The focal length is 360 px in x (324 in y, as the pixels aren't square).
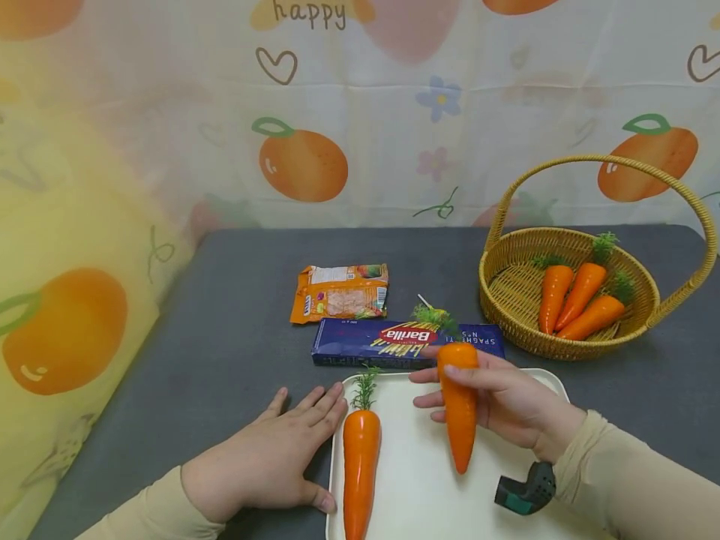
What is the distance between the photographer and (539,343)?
1.537 feet

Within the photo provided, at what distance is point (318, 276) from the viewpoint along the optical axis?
25.24 inches

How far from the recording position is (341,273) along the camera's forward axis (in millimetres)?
635

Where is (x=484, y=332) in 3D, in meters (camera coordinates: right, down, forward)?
(0.181, 0.101, 0.514)

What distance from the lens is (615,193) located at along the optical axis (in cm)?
64.1

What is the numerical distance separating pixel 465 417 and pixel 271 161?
21.50 inches

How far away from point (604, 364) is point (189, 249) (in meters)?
0.75

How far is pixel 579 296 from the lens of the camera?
536 millimetres

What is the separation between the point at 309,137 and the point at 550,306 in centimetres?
48.6

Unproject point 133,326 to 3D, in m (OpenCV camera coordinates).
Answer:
(-0.347, 0.096, 0.593)

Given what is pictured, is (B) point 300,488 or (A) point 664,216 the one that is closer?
(B) point 300,488

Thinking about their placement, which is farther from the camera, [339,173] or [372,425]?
[339,173]

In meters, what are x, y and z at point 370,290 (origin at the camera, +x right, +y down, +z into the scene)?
(0.018, 0.037, 0.596)

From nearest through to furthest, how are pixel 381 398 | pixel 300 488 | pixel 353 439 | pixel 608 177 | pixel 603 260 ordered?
pixel 300 488, pixel 353 439, pixel 381 398, pixel 603 260, pixel 608 177

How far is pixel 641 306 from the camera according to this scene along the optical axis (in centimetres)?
49.7

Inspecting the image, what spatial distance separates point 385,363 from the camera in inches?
20.13

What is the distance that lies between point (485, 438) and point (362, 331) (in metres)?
0.22

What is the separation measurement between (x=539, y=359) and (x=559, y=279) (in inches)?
5.96

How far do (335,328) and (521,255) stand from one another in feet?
1.19

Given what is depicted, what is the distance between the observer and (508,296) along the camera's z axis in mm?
592

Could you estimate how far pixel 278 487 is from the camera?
354 mm

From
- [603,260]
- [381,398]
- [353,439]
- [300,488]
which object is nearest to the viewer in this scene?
[300,488]
